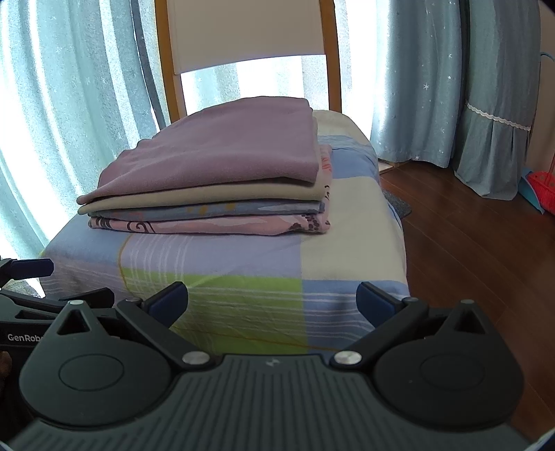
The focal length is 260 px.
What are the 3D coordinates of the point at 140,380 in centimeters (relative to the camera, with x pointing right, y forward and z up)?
(-3.2, 4.6, -3.4)

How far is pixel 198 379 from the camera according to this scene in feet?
0.165

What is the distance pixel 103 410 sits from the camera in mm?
35

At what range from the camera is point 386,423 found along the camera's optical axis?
37mm

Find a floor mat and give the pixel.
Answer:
[397, 202]

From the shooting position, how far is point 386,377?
0.163 feet

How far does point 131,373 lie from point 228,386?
0.079 ft

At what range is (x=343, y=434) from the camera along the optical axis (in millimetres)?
36

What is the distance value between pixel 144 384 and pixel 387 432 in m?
0.052

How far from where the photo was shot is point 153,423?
3.6 cm

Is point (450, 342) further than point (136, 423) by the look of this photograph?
Yes

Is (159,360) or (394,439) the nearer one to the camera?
(394,439)

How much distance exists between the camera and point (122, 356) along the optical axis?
5.3 cm

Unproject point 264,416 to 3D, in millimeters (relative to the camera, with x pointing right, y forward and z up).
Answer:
(-3, 42, -36)

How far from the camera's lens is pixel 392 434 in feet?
0.113

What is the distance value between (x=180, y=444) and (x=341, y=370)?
0.135 feet
